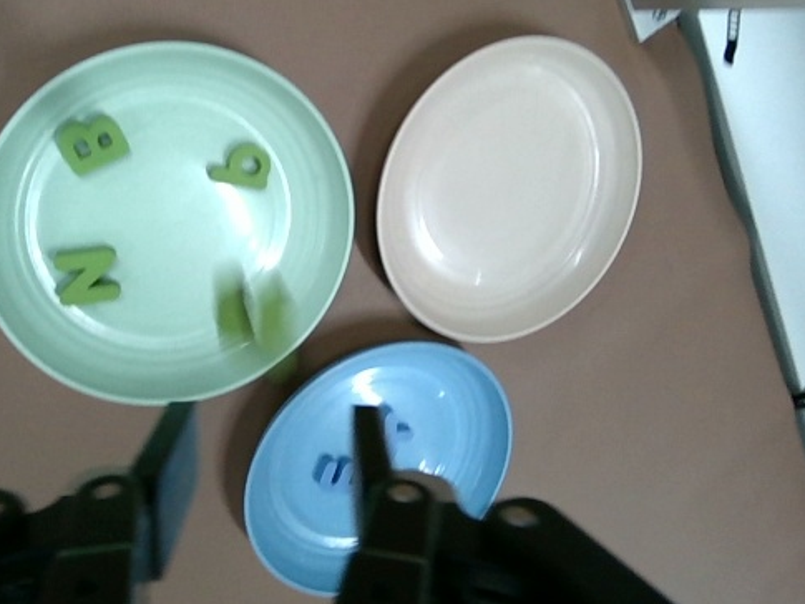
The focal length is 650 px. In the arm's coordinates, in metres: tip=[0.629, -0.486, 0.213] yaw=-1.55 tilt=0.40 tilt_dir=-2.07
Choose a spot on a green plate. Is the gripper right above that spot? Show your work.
Green plate: at (163, 233)
Where the gripper would land: (163, 232)
Offset right in the picture ≈ 0.000 m
Offset up in the picture ≈ 0.000 m
Picture right, in the arm's axes = (cos(yaw), sin(yaw)) = (cos(-1.55), sin(-1.55)) = (0.021, -1.000)
Picture up, in the arm's axes = (-sin(yaw), cos(yaw)) = (1.000, 0.021)
Move = offset right × picture right + offset up × picture up = 0.000 × (0.021, -1.000) + 0.000 × (1.000, 0.021) = (0.000, 0.000) m
Target = tip + move = (0.629, -0.486) + (0.000, 0.000) = (0.629, -0.486) m
Distance to move = √(0.000² + 0.000²) = 0.000 m
Lined up (within 0.02 m)? 0.000 < 0.02, so yes
